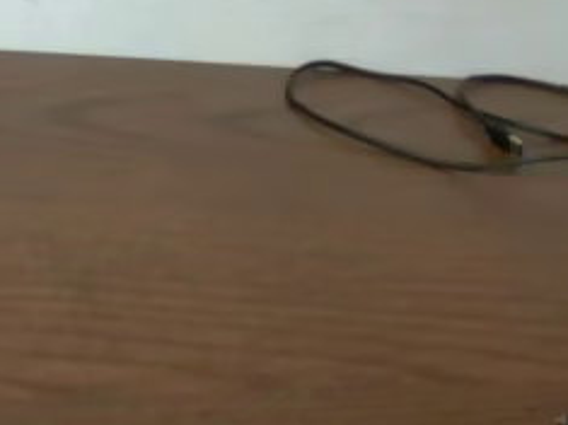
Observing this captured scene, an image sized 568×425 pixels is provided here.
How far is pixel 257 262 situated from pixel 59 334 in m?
0.119

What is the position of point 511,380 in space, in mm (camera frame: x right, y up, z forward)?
(104, -78, 386)

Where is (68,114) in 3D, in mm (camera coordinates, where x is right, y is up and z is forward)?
(-146, 66, 518)

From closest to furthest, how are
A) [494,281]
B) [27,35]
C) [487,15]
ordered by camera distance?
[494,281], [27,35], [487,15]

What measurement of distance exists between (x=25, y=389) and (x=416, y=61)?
479 mm

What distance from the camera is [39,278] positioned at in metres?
0.372

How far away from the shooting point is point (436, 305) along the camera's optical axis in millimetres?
424

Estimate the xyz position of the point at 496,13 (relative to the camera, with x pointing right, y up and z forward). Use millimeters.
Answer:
(176, 169, 685)

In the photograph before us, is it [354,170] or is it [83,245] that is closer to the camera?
[83,245]

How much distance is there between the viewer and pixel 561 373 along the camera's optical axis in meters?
0.398

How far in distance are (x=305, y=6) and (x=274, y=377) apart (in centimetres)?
36.9

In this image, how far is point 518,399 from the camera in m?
0.376

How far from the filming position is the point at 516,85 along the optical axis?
71.6cm

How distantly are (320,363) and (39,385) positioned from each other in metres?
0.127

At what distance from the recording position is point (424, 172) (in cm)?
54.6

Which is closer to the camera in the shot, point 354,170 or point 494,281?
point 494,281

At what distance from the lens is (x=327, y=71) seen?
0.664 meters

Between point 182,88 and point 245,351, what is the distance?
10.99 inches

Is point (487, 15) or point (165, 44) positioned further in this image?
point (487, 15)

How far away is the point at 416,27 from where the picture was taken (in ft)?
2.202

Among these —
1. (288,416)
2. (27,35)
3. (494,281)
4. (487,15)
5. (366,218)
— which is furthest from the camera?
(487,15)

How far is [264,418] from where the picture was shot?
0.331 meters

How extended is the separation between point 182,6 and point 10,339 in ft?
1.143
